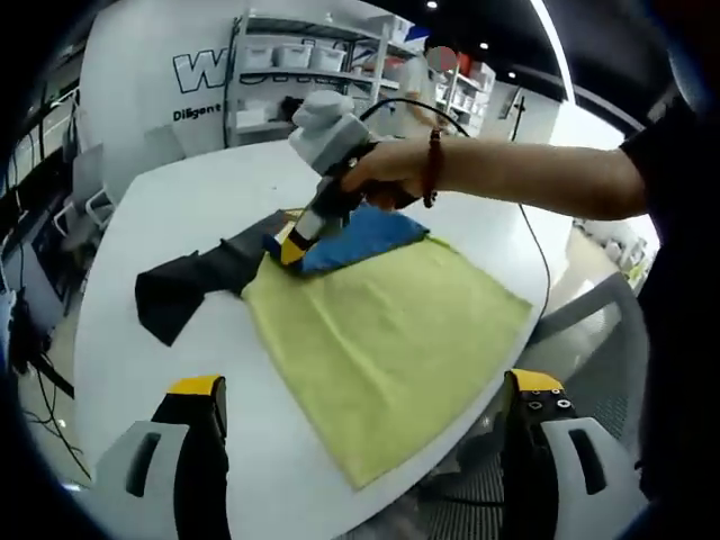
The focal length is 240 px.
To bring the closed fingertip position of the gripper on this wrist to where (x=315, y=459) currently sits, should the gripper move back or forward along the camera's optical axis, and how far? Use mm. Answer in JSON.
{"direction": "forward", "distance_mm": 30}

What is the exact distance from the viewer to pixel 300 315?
272 mm

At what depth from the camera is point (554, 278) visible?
0.43m

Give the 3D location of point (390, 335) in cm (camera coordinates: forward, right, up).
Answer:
(27.0, 3.0, -7.7)

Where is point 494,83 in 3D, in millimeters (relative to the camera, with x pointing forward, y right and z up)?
(3433, 2807, 4047)

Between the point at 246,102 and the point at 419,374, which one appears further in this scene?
the point at 246,102

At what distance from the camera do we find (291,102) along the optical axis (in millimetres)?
1864

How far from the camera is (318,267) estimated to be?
0.33 m

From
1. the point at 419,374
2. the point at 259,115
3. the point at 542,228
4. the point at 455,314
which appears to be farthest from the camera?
the point at 259,115

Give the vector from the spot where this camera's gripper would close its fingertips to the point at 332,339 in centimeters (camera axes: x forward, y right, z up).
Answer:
(13.1, -3.4, -2.6)

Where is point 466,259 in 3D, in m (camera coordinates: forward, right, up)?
(0.419, 0.188, 0.020)

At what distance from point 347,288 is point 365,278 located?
34 millimetres

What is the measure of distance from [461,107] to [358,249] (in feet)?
14.07

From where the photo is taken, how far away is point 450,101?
286.1 centimetres

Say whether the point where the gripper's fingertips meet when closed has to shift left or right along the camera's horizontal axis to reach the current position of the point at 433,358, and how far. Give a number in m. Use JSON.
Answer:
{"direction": "right", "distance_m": 0.081}

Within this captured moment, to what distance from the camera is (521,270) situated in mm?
427

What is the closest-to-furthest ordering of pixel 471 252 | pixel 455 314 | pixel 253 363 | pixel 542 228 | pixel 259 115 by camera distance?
pixel 253 363 → pixel 455 314 → pixel 471 252 → pixel 542 228 → pixel 259 115

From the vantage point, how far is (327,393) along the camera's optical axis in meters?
0.21

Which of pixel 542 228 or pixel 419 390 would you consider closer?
pixel 419 390

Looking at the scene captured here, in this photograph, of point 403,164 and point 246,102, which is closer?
point 403,164

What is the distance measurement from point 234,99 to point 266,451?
2.18 meters

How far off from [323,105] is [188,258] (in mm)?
279

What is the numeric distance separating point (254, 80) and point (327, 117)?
268.2cm

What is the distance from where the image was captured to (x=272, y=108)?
6.289ft

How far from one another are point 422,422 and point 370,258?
0.25 m

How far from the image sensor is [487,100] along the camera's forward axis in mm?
3642

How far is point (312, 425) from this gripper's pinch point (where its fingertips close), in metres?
0.12
